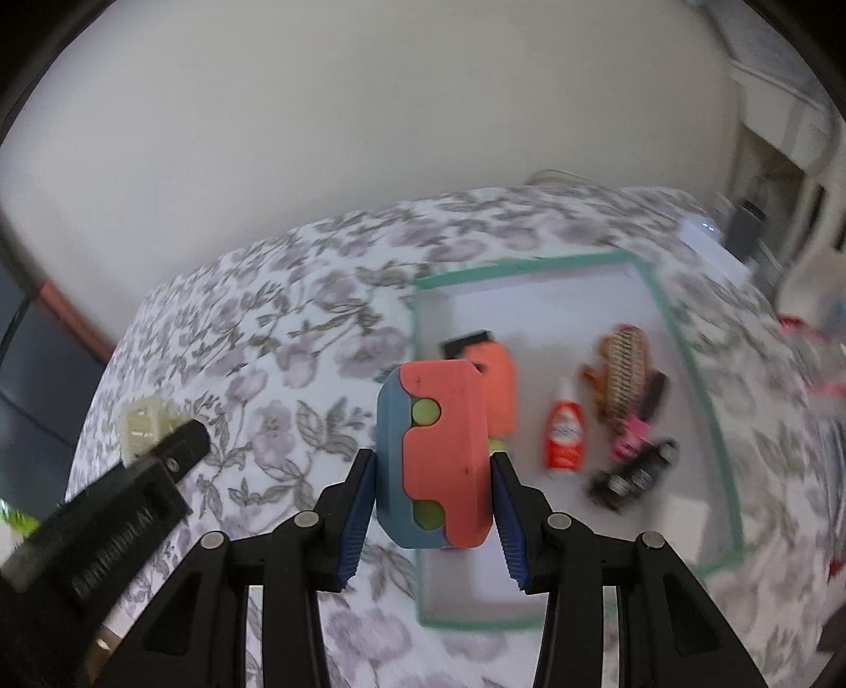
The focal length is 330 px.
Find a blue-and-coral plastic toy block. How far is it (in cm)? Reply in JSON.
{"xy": [434, 455], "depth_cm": 10.6}
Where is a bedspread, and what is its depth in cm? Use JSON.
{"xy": [275, 339], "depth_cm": 35.8}
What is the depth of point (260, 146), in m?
0.40
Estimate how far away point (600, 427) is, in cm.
21.9
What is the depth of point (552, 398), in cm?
24.2
